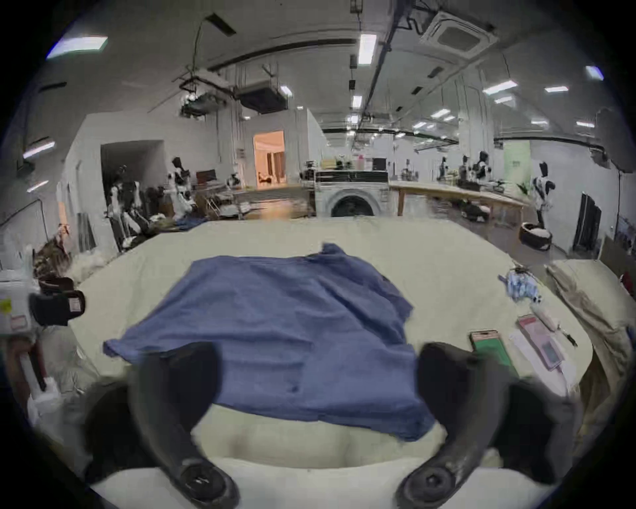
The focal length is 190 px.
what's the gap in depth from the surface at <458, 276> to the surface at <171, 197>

334 cm

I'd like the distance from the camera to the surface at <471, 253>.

58 cm

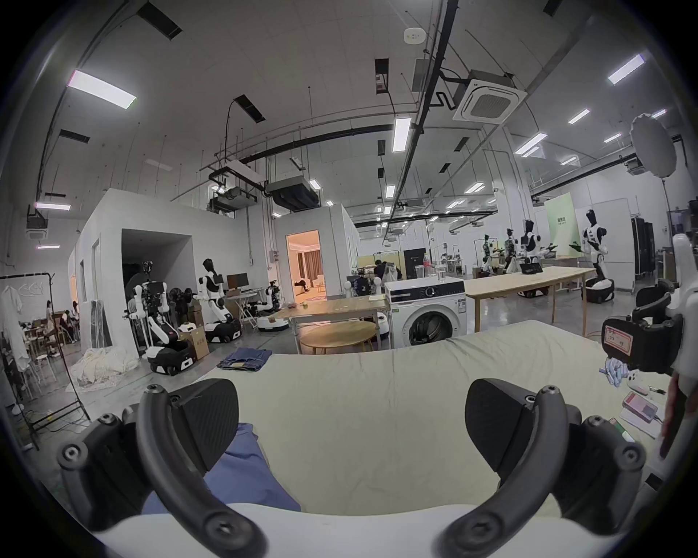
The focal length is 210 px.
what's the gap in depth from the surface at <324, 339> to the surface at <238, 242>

388 cm

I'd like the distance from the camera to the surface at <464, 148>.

626 cm

